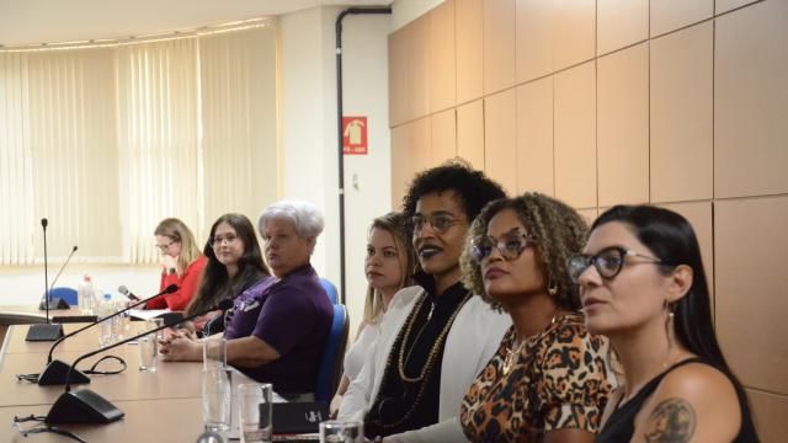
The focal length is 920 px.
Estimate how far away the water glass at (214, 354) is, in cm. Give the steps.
Edge pixels: (216, 338), (216, 370)
Actual size ~ 10.0 cm
Size in pixels = 370 - 338 = 32 px
Distance = focal length * actual size / size in pixels = 920 * 10.0 / 32 = 287.5 cm
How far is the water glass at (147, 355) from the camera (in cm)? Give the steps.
Edge pixels: (149, 334), (150, 371)
Actual size ~ 14.3 cm
Size in pixels = sqrt((150 - 149)**2 + (371 - 334)**2) = 37 px
Distance = focal length * actual size / size in pixels = 920 * 14.3 / 37 = 355.6 cm
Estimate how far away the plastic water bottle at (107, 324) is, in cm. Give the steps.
Edge pixels: (108, 293), (106, 345)
Actual size ~ 24.5 cm
Size in pixels = sqrt((108 - 106)**2 + (345 - 293)**2) = 52 px
Distance = focal length * actual size / size in pixels = 920 * 24.5 / 52 = 433.5 cm
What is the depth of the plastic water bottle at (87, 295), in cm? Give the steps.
Edge pixels: (87, 275), (87, 314)
Actual size ~ 28.1 cm
Size in pixels = 314 - 275 = 39 px
Distance = focal length * actual size / size in pixels = 920 * 28.1 / 39 = 662.9 cm
